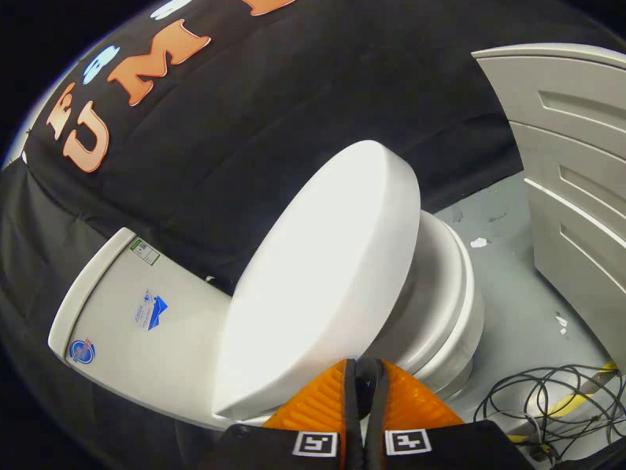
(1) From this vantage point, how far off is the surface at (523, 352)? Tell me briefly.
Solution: Relative to the camera, the surface at (523, 352) sits at a depth of 13.0 inches.
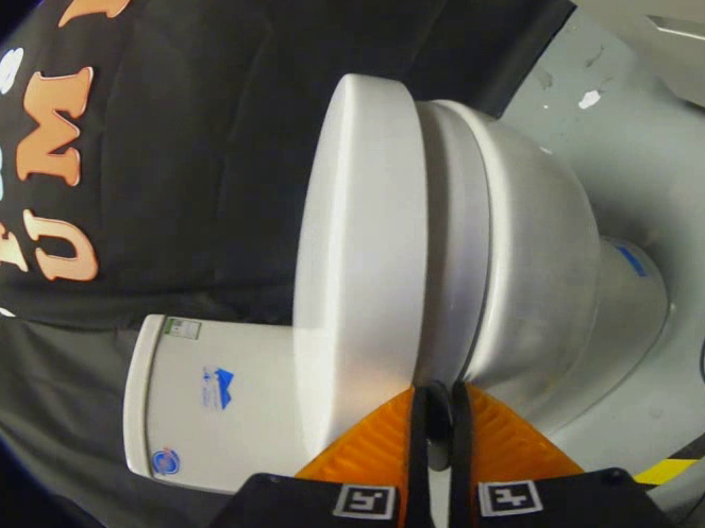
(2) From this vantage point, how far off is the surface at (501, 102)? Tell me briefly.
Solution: Relative to the camera, the surface at (501, 102) sits at a depth of 31.2 inches.
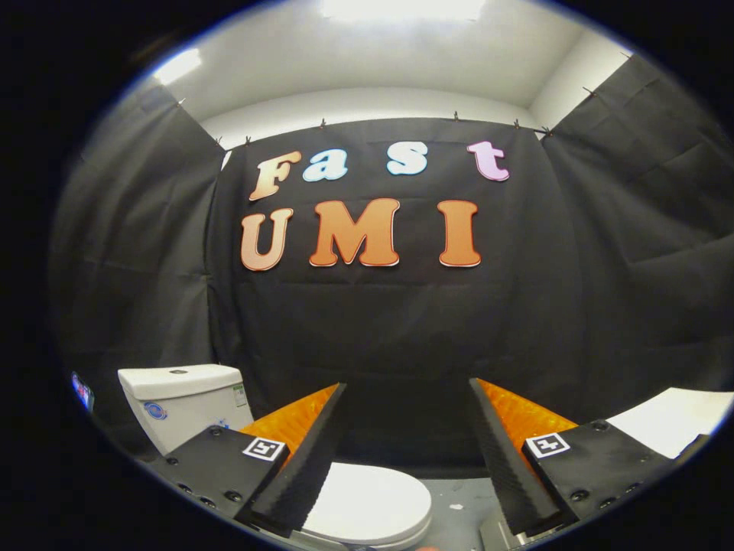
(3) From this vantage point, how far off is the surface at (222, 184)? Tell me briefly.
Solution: Relative to the camera, the surface at (222, 184) sits at a depth of 52.3 inches.
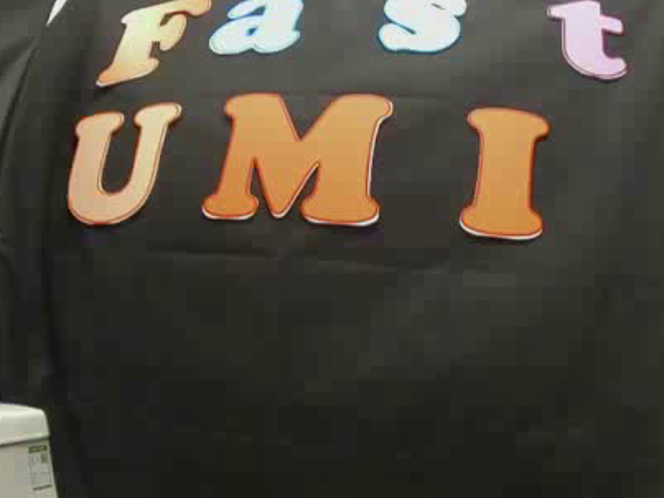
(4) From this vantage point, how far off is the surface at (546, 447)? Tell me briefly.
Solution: Relative to the camera, the surface at (546, 447) sits at a depth of 36.9 inches.
